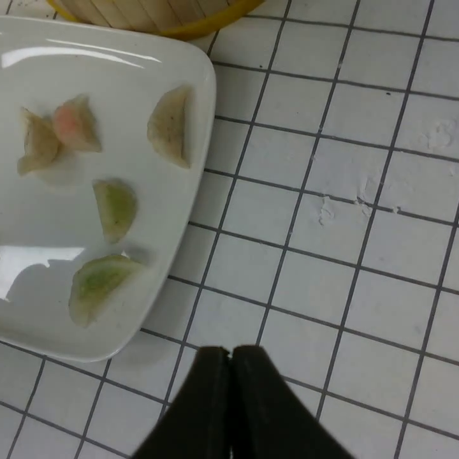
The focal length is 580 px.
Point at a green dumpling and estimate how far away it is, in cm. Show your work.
Position in the image: (105, 271)
Opposite edges: (70, 313), (122, 255)
Span in pixels = √((122 − 70)² + (313 − 255)²) = 78 px
Real span ≈ 5.2 cm
Depth = focal length × real span ÷ span in pixels = 580 × 5.2 ÷ 78 = 38.7 cm
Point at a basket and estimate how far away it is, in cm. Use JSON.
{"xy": [185, 20], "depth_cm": 41.2}
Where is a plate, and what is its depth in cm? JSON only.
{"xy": [29, 62], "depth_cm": 46.8}
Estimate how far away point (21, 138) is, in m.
0.455
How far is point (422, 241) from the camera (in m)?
0.353
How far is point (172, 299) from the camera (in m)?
0.392
